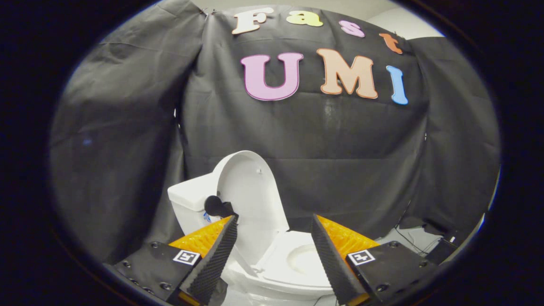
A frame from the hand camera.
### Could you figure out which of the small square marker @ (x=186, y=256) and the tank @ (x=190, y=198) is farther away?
The tank, I'd say.

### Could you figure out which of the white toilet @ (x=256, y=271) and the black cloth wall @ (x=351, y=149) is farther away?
The black cloth wall, I'd say.

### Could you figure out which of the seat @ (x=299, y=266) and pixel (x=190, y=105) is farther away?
Pixel (x=190, y=105), I'd say.

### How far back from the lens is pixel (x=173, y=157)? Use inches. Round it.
Its depth is about 25 in.

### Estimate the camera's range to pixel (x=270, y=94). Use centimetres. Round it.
Roughly 71 cm from the viewpoint.

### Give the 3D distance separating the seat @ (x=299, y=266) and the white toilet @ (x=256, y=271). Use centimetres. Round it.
They're about 17 cm apart.

